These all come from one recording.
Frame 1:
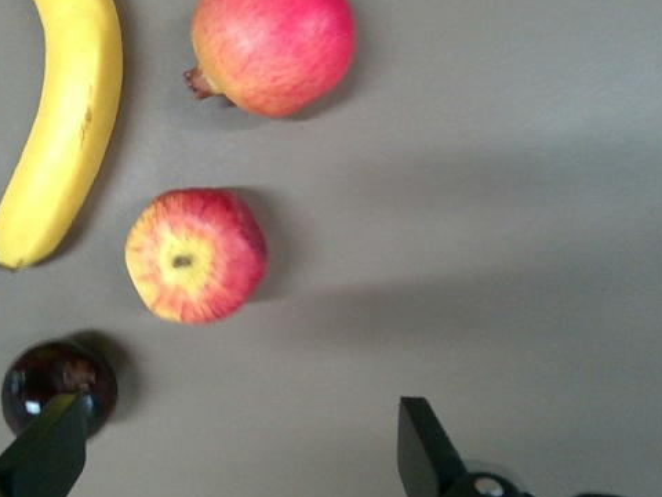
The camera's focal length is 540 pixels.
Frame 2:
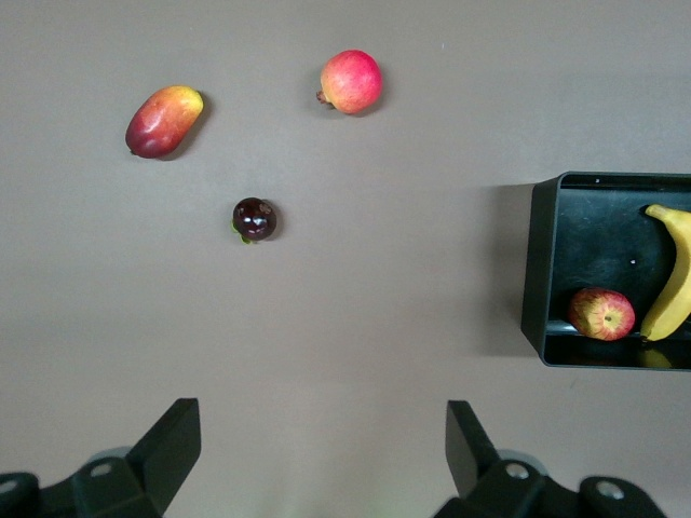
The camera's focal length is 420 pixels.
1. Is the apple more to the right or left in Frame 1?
Left
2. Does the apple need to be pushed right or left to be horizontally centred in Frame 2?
Left
